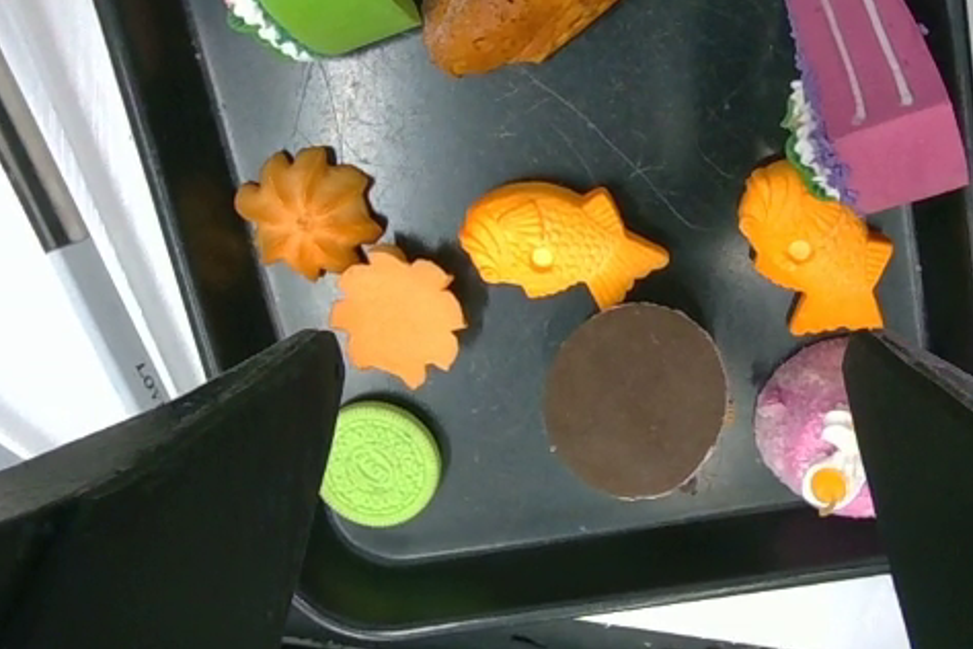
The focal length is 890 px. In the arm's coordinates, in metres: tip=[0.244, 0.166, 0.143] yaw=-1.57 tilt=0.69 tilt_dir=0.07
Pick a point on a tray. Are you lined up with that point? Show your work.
Tray: at (643, 118)
Where the gripper would land if lowered straight down: (614, 222)
Gap right in the image ≈ 0.008 m
Gap up in the image ≈ 0.031 m
Image right, in the arm's axes = (cos(yaw), sin(yaw)) = (cos(-1.57), sin(-1.57)) = (0.001, -1.000)
Image up, in the arm's axes = (-sin(yaw), cos(yaw)) = (1.000, 0.001)
Move = gap right * image right + gap up * image up = 0.008 * (0.001, -1.000) + 0.031 * (1.000, 0.001) = (0.031, -0.008) m
Goal = tip + move = (0.244, 0.166) + (0.031, -0.008) = (0.275, 0.158) m
Length of the move = sqrt(0.031^2 + (-0.008)^2) = 0.032 m
Lined up (within 0.02 m)? 0.032 >= 0.02, so no
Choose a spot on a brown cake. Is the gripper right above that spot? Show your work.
Brown cake: at (637, 395)
Where the gripper would land if lowered straight down: (614, 222)
Gap right in the image ≈ 0.007 m
Gap up in the image ≈ -0.048 m
Image right, in the arm's axes = (cos(yaw), sin(yaw)) = (cos(-1.57), sin(-1.57)) = (0.001, -1.000)
Image up, in the arm's axes = (-sin(yaw), cos(yaw)) = (1.000, 0.001)
Move = gap right * image right + gap up * image up = 0.007 * (0.001, -1.000) + (-0.048) * (1.000, 0.001) = (-0.048, -0.007) m
Goal = tip + move = (0.244, 0.166) + (-0.048, -0.007) = (0.196, 0.159) m
Length of the move = sqrt((-0.048)^2 + (-0.007)^2) = 0.049 m
Lined up (within 0.02 m)? 0.049 >= 0.02, so no
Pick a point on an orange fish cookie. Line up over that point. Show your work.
Orange fish cookie: at (824, 257)
Where the gripper would land if lowered straight down: (614, 222)
Gap right in the image ≈ 0.063 m
Gap up in the image ≈ -0.010 m
Image right, in the arm's axes = (cos(yaw), sin(yaw)) = (cos(-1.57), sin(-1.57)) = (0.001, -1.000)
Image up, in the arm's axes = (-sin(yaw), cos(yaw)) = (1.000, 0.001)
Move = gap right * image right + gap up * image up = 0.063 * (0.001, -1.000) + (-0.010) * (1.000, 0.001) = (-0.010, -0.063) m
Goal = tip + move = (0.244, 0.166) + (-0.010, -0.063) = (0.234, 0.103) m
Length of the move = sqrt((-0.010)^2 + (-0.063)^2) = 0.064 m
Lined up to begin with (within 0.02 m)? 0.064 >= 0.02, so no
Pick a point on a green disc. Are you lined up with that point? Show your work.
Green disc: at (382, 467)
Where the gripper would land if lowered straight down: (614, 222)
Gap right in the image ≈ -0.078 m
Gap up in the image ≈ -0.085 m
Image right, in the arm's axes = (cos(yaw), sin(yaw)) = (cos(-1.57), sin(-1.57)) = (0.001, -1.000)
Image up, in the arm's axes = (-sin(yaw), cos(yaw)) = (1.000, 0.001)
Move = gap right * image right + gap up * image up = -0.078 * (0.001, -1.000) + (-0.085) * (1.000, 0.001) = (-0.085, 0.078) m
Goal = tip + move = (0.244, 0.166) + (-0.085, 0.078) = (0.159, 0.244) m
Length of the move = sqrt((-0.085)^2 + 0.078^2) = 0.115 m
Lined up (within 0.02 m)? 0.115 >= 0.02, so no
